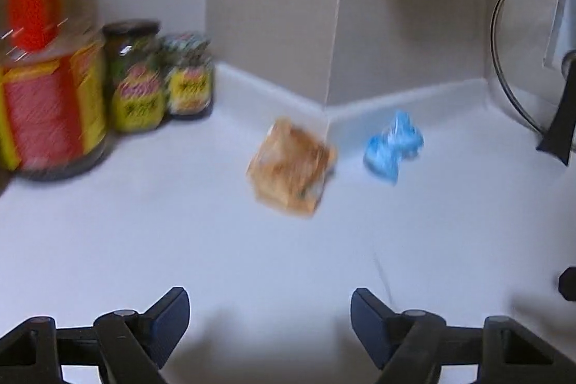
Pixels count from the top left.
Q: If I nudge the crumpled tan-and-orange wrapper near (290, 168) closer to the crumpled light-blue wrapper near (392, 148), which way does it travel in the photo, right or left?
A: right
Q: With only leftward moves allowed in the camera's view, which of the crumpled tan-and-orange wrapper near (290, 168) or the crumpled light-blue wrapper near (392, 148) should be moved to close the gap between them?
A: the crumpled light-blue wrapper
